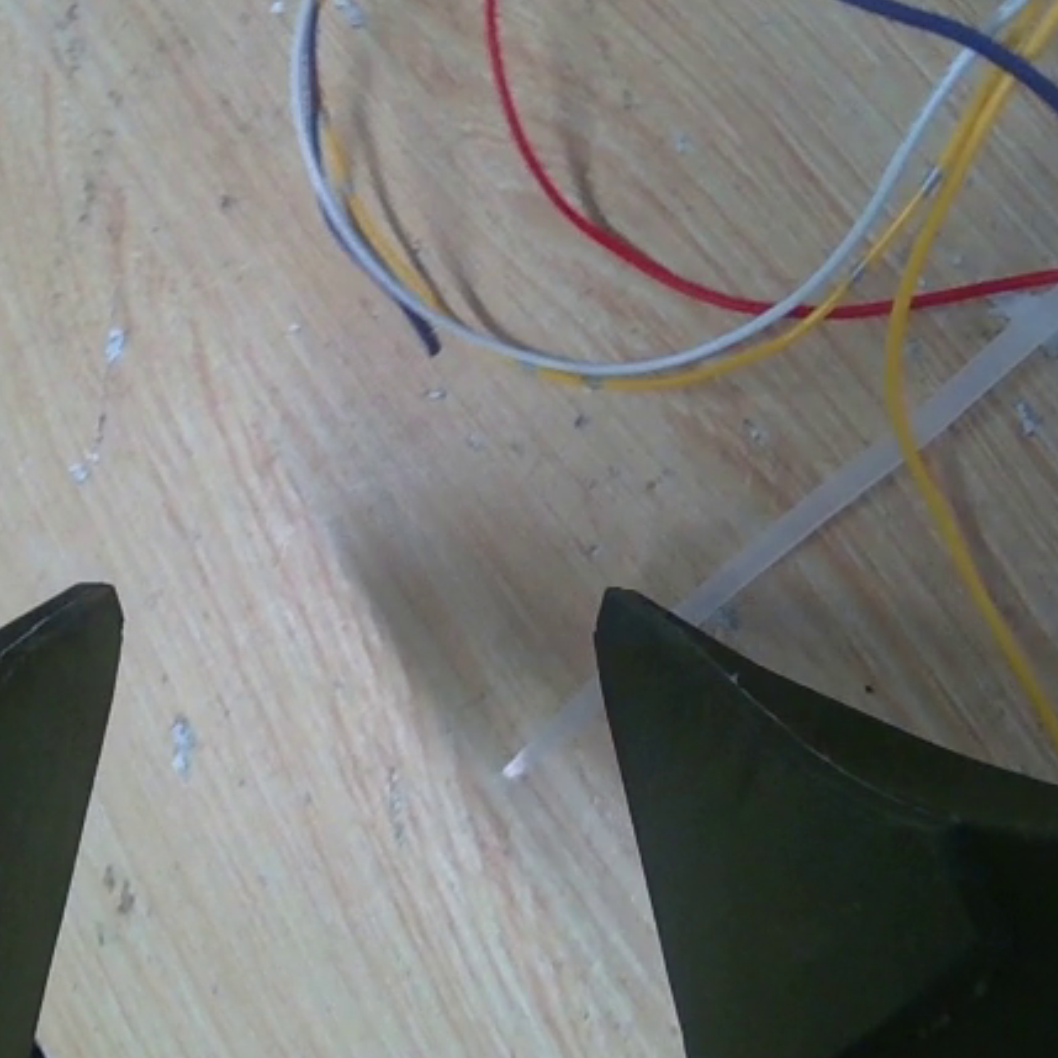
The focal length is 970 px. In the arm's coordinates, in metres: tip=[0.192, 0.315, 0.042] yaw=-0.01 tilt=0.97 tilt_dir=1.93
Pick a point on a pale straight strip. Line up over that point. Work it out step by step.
Pale straight strip: at (1046, 314)
Spot straight below the gripper: (436, 593)
Offset right in the picture: about 0.094 m
Offset up in the picture: about 0.044 m
Picture right, in the arm's axes = (cos(yaw), sin(yaw)) = (cos(-0.01), sin(-0.01)) = (1.000, -0.010)
Picture up, in the arm's axes = (-sin(yaw), cos(yaw)) = (0.010, 1.000)
Move = offset right * picture right + offset up * picture up = 0.094 * (1.000, -0.010) + 0.044 * (0.010, 1.000) = (0.094, 0.043) m
New position = tip + move = (0.192, 0.315) + (0.094, 0.043) = (0.286, 0.358) m
Distance to move = sqrt(0.094^2 + 0.043^2) = 0.103 m
Already lined up (within 0.02 m)? 0.103 >= 0.02, so no
